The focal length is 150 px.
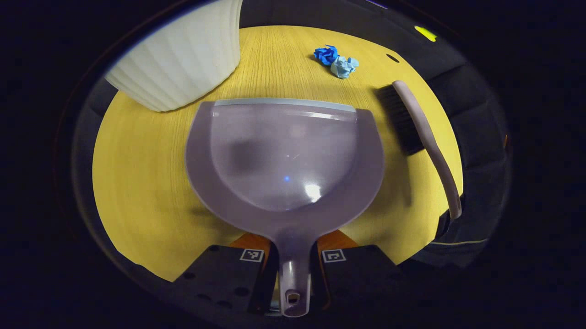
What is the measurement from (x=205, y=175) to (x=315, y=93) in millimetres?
196

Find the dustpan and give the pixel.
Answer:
(284, 159)

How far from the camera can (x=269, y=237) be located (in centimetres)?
9.7

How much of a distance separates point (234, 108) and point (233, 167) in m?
0.078

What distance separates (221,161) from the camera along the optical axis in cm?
14.2

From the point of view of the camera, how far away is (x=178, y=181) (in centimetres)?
14.3

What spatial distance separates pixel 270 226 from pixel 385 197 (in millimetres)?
174

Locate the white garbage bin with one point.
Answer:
(183,54)

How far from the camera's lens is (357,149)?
158mm

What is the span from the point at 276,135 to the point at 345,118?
0.087 m

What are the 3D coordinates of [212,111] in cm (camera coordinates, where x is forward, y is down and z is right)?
(14.5, -7.6, -9.6)

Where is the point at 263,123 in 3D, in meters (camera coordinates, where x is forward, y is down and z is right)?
(0.151, -0.055, -0.032)

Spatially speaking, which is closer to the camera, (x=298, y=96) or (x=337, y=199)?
(x=337, y=199)

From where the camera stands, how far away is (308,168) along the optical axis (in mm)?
153

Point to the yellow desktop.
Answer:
(137, 182)

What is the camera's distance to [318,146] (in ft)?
0.514

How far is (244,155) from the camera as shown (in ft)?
0.482

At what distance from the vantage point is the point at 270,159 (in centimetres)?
15.0
